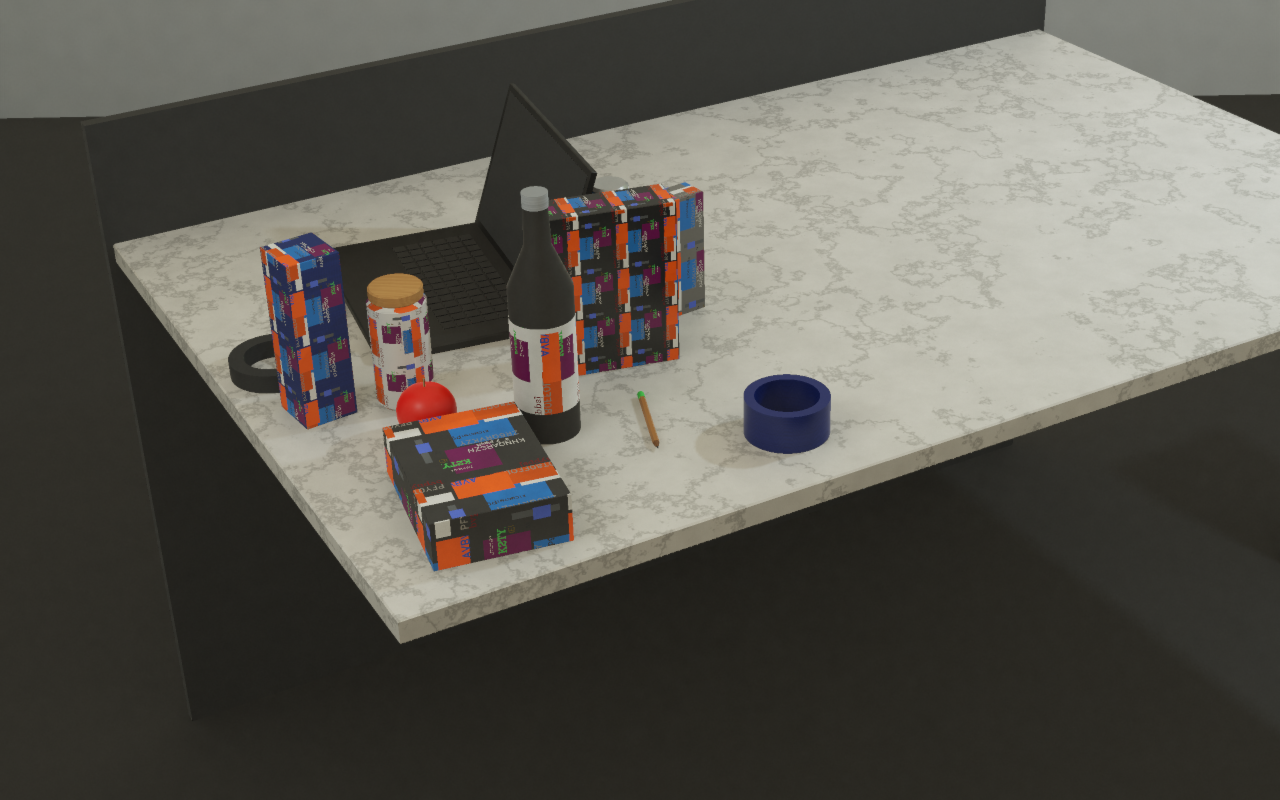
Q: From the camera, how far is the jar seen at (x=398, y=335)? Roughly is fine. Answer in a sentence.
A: Looking through the camera, the jar seen at (x=398, y=335) is about 2.3 metres away.
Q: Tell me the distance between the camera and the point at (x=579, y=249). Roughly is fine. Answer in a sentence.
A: Seen from the camera, the point at (x=579, y=249) lies at a depth of 2.3 metres.
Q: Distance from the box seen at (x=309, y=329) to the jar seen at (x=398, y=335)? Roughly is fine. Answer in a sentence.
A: The distance from the jar seen at (x=398, y=335) to the box seen at (x=309, y=329) is 0.1 metres.
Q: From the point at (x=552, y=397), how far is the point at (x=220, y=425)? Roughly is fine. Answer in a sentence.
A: The distance of the point at (x=552, y=397) from the point at (x=220, y=425) is about 0.9 metres.
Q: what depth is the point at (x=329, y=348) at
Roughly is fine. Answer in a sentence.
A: From the lens, the point at (x=329, y=348) is about 2.3 metres away.
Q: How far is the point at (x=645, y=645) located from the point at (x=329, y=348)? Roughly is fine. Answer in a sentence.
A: The direct distance between the point at (x=645, y=645) and the point at (x=329, y=348) works out to 1.2 metres.
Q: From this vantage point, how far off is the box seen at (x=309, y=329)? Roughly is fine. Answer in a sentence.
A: The box seen at (x=309, y=329) has a depth from the camera of 2.3 metres.
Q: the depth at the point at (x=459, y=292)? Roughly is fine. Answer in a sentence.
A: The distance from the camera to the point at (x=459, y=292) comes out to 2.6 metres.
